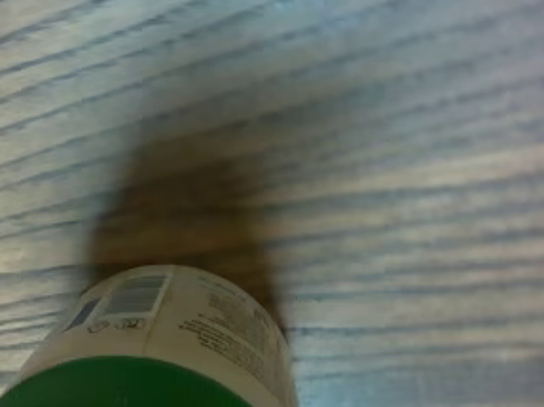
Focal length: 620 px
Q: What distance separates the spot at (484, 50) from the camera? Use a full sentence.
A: From the lens, the spot at (484, 50) is about 15.9 centimeters away.
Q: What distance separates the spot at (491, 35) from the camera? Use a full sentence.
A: From the lens, the spot at (491, 35) is about 15.8 centimeters away.
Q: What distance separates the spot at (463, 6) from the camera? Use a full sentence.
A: From the lens, the spot at (463, 6) is about 15.7 centimeters away.
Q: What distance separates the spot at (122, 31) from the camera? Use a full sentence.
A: From the lens, the spot at (122, 31) is about 15.4 centimeters away.
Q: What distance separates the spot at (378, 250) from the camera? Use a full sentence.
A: From the lens, the spot at (378, 250) is about 16.7 centimeters away.
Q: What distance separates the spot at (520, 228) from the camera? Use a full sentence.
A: From the lens, the spot at (520, 228) is about 16.7 centimeters away.
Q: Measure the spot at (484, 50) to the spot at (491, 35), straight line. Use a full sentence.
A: The distance of the spot at (484, 50) from the spot at (491, 35) is about 0.4 centimeters.
